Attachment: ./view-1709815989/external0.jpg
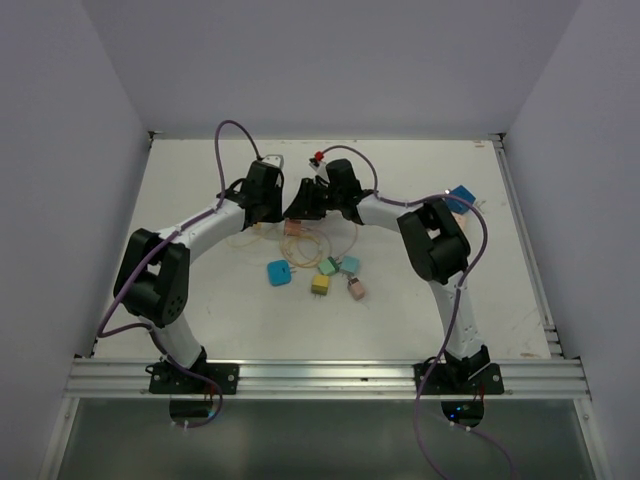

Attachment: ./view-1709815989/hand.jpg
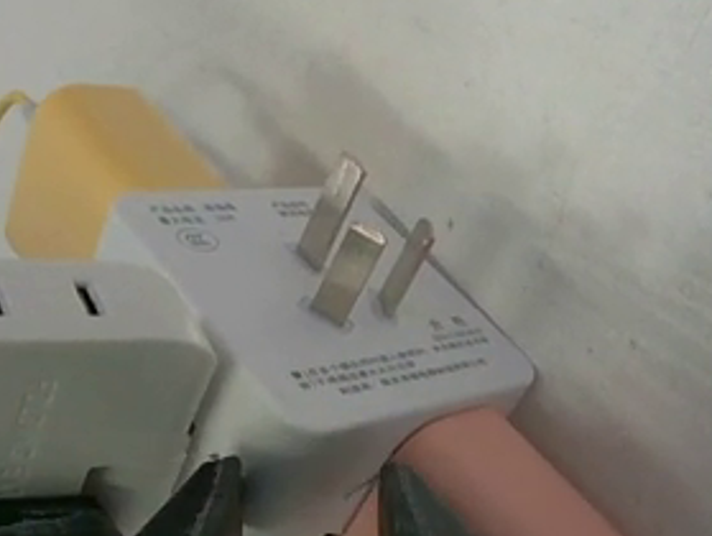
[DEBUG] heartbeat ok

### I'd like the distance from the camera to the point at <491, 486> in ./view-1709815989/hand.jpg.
approx. 15.4 centimeters

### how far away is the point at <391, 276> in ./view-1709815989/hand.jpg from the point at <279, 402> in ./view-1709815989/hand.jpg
approx. 4.2 centimeters

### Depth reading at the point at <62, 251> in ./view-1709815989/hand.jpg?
approx. 20.0 centimeters

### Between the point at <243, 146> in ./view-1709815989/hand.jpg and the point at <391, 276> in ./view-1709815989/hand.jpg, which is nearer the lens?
the point at <391, 276> in ./view-1709815989/hand.jpg

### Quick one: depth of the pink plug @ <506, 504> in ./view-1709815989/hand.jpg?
approx. 15.3 centimeters

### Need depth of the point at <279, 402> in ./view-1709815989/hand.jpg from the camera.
approx. 13.9 centimeters

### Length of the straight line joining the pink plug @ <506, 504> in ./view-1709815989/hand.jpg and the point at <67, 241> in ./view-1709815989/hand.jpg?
approx. 10.2 centimeters

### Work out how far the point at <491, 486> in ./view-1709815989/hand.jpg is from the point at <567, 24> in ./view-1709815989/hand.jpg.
approx. 7.8 centimeters

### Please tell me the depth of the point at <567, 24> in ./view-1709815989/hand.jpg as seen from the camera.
approx. 17.4 centimeters

